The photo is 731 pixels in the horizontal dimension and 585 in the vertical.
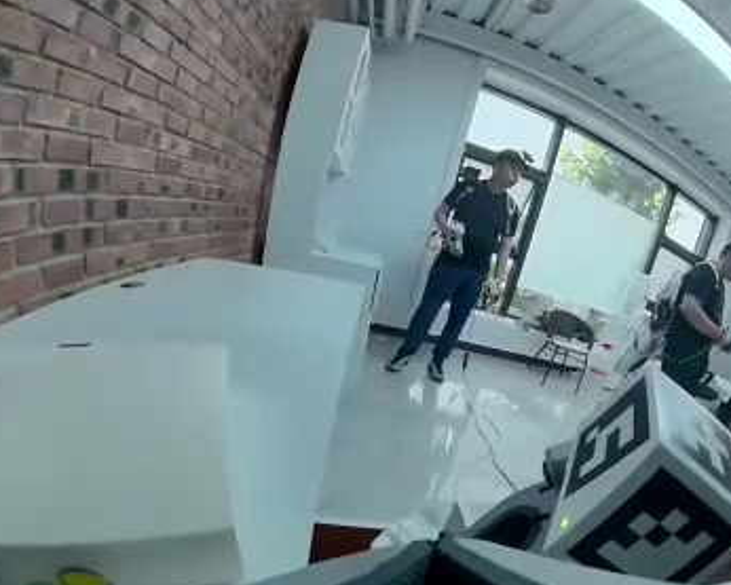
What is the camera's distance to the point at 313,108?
62.72 inches

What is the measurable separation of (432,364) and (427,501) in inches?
55.61

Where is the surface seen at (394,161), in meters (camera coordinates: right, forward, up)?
(0.225, 2.908, 1.175)

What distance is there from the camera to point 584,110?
9.152ft

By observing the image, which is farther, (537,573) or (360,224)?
(360,224)

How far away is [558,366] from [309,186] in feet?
10.230

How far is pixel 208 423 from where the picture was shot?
0.634ft

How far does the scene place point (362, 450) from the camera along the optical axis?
1382 mm

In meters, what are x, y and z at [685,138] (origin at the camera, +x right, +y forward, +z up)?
(3.420, 2.583, 2.085)

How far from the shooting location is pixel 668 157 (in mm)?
2789

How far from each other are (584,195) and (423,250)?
79.71 inches

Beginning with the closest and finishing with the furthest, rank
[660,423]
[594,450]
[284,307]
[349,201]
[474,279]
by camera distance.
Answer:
[660,423], [594,450], [284,307], [474,279], [349,201]

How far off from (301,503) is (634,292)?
4.024 metres

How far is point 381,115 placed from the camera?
9.294ft

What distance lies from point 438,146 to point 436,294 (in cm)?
146.0

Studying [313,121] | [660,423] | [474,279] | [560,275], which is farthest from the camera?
[560,275]

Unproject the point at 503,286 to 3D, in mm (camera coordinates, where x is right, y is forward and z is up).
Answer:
(1499, 3357, 120)

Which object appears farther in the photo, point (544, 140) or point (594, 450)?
point (544, 140)

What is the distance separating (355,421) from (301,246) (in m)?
0.968

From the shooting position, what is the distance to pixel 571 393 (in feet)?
8.755

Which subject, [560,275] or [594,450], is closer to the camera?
[594,450]

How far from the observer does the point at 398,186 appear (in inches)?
116.01

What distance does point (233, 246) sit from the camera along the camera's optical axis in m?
1.493
